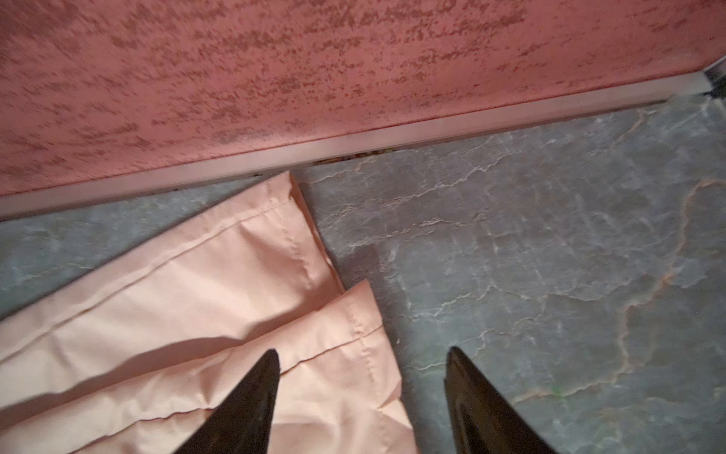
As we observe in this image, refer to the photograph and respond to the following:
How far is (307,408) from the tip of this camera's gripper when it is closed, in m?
0.101

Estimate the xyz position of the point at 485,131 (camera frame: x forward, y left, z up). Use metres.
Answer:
(0.225, -0.112, 0.074)

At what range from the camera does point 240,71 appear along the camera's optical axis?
0.171m

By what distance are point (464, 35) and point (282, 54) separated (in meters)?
0.121

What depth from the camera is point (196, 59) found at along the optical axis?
158 mm

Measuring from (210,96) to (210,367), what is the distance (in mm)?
182

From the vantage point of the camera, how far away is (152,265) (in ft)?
0.640

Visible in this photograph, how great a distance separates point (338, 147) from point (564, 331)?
21.8 cm

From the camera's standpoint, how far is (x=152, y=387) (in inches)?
6.94

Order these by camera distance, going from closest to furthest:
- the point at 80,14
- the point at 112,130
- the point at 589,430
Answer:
the point at 80,14 < the point at 589,430 < the point at 112,130

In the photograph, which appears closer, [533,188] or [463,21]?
[463,21]

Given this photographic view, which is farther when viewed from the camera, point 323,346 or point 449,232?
point 449,232

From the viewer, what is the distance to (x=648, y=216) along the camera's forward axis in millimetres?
194

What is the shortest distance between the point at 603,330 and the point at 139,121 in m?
0.371

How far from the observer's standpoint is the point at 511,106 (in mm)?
230

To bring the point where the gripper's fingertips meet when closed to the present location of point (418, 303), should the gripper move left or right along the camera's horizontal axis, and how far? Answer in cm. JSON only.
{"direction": "right", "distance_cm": 4.6}

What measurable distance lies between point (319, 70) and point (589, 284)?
0.792 ft

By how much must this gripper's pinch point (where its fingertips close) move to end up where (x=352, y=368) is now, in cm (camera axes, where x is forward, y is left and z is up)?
(7.0, 0.3, -3.9)

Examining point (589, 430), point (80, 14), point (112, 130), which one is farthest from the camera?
point (112, 130)

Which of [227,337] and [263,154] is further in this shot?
[263,154]

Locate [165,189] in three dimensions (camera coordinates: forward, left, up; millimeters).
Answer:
(243, 185, 28)

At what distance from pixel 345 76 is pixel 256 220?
0.120m

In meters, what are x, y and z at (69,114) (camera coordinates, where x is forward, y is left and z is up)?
(0.184, 0.209, 0.071)

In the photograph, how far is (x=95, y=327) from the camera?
19.2 centimetres

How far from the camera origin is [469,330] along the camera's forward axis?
0.599ft

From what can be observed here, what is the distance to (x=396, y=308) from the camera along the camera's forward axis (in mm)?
191

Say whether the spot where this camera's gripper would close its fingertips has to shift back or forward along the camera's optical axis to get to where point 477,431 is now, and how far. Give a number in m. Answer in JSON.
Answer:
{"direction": "back", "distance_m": 0.022}
